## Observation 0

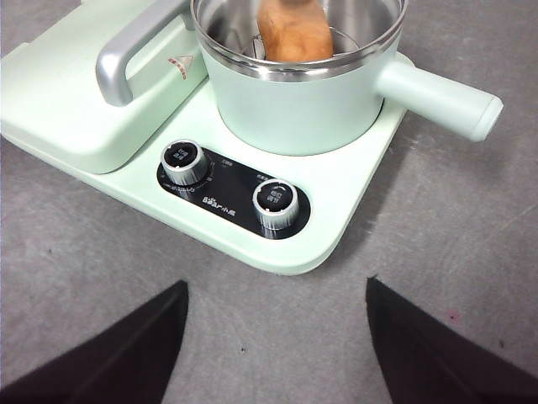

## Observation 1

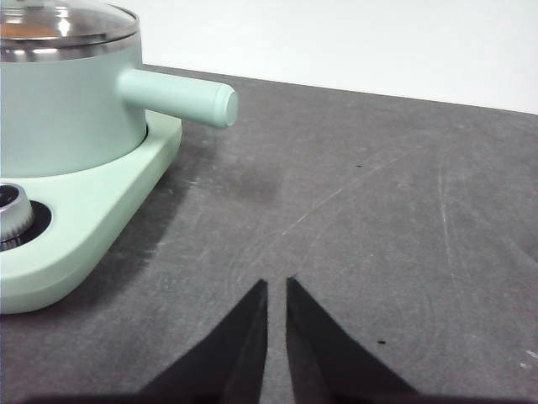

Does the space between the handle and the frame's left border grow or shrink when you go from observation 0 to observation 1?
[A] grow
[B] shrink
[B]
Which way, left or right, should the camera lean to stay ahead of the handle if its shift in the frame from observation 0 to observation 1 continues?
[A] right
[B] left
[B]
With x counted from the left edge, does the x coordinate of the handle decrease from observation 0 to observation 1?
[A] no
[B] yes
[B]
